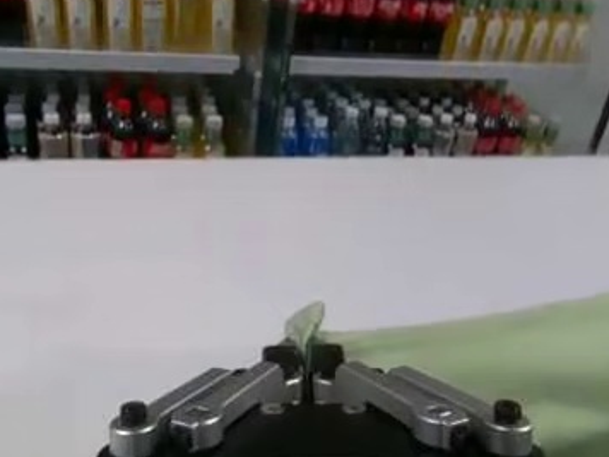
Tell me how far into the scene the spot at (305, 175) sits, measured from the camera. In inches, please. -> 22.5 inches.
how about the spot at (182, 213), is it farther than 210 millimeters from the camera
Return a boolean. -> True
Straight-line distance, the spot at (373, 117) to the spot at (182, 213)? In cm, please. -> 102.5 centimeters.
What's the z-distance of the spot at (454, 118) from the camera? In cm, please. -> 154.6 centimeters.
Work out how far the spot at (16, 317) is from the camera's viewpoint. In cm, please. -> 33.9 centimeters.
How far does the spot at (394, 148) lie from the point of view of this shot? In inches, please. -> 58.0 inches.
